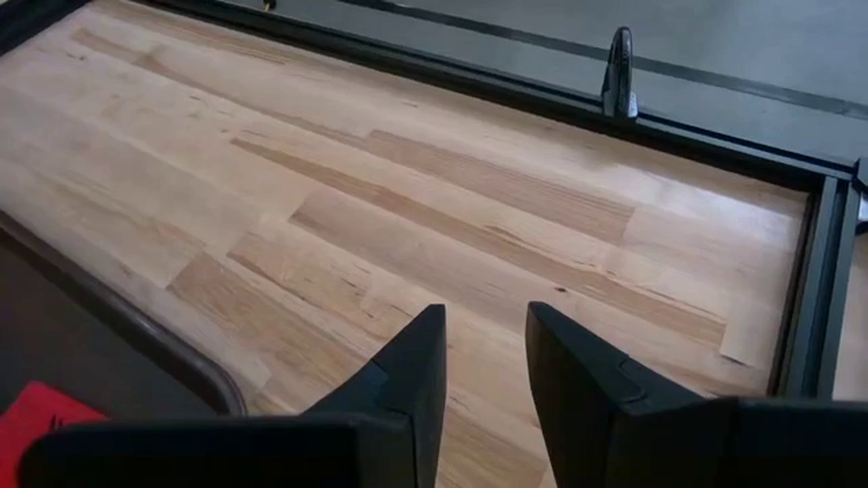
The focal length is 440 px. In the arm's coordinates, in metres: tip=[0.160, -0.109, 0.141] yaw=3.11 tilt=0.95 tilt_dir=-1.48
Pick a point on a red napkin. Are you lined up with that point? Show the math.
Red napkin: at (44, 411)
Going straight down, the gripper lands at: (507, 434)
Error right in the picture ≈ -0.280 m
Error up in the picture ≈ 0.014 m
Picture right, in the arm's axes = (cos(yaw), sin(yaw)) = (cos(3.11), sin(3.11)) = (-1.000, 0.032)
Picture up, in the arm's axes = (-sin(yaw), cos(yaw)) = (-0.032, -1.000)
Move = error right · picture right + error up · picture up = -0.280 · (-1.000, 0.032) + 0.014 · (-0.032, -1.000) = (0.280, -0.023) m
Target = tip + move = (0.160, -0.109) + (0.280, -0.023) = (0.440, -0.132) m
Length of the move = √(0.280² + (-0.023)²) = 0.281 m
Lined up (within 0.02 m)? 0.281 ≥ 0.02, so no
